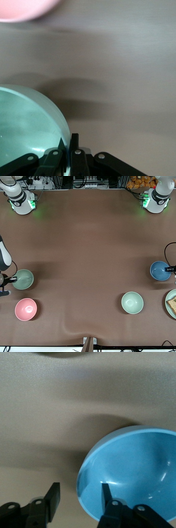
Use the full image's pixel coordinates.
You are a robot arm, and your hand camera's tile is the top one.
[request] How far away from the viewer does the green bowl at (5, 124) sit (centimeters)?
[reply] 18.0 cm
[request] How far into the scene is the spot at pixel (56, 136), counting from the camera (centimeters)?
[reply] 19.1 cm
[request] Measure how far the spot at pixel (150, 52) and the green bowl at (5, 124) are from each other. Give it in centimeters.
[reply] 20.8 cm
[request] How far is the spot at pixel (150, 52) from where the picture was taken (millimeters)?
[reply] 179 mm
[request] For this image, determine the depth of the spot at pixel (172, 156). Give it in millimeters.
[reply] 227 mm
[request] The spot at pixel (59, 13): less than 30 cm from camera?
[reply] Yes
